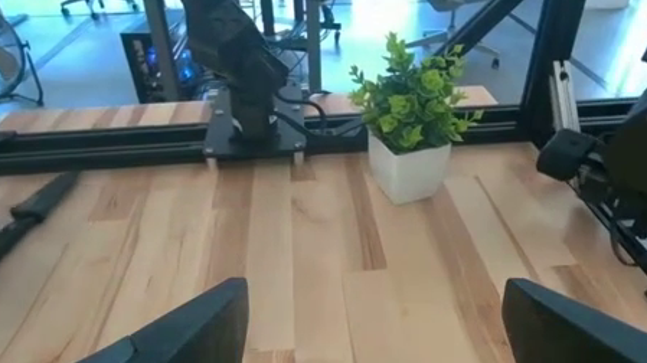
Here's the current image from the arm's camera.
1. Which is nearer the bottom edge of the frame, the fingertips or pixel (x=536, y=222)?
the fingertips
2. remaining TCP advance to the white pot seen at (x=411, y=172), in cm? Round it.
36 centimetres
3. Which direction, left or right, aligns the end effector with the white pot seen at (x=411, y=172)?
right
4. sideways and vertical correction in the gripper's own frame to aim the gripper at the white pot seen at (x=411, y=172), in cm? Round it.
6 centimetres to the right, 6 centimetres down
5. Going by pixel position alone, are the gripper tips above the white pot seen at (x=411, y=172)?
no
